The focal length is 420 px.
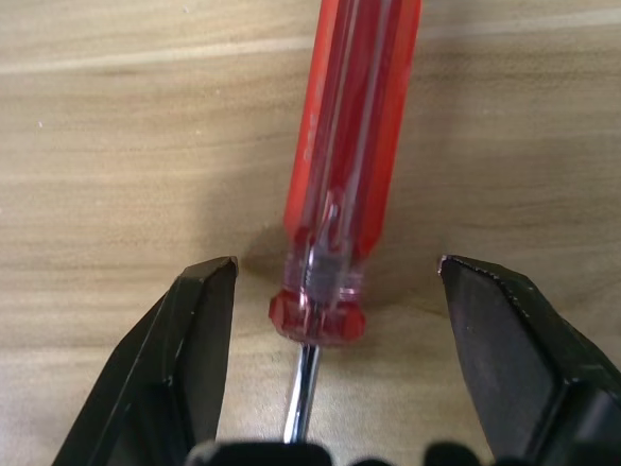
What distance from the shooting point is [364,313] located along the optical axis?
0.11 meters

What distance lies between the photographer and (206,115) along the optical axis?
11.5cm

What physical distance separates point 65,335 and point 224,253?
5.3cm

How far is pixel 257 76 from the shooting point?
0.373ft

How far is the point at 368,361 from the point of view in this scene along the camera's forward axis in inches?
4.26

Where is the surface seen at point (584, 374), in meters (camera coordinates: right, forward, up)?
(0.041, 0.063, -0.021)

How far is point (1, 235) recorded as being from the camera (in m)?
0.12

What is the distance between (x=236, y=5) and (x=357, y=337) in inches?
3.70

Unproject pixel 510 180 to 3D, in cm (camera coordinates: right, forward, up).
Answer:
(5.1, 10.7, 1.3)

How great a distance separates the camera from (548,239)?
106 mm

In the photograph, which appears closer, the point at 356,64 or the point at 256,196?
the point at 356,64

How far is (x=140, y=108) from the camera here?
0.12 metres

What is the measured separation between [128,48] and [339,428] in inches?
4.73

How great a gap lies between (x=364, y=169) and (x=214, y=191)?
44 millimetres

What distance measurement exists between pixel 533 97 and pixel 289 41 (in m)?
0.07

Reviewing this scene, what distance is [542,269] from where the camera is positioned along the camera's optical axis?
0.349 ft

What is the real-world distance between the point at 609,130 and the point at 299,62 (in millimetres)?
82

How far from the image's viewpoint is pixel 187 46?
11.6 cm

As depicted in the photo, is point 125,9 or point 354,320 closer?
point 354,320

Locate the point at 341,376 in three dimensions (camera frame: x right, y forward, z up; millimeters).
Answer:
(8, 109, -37)

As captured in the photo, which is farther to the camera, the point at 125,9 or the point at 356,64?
the point at 125,9
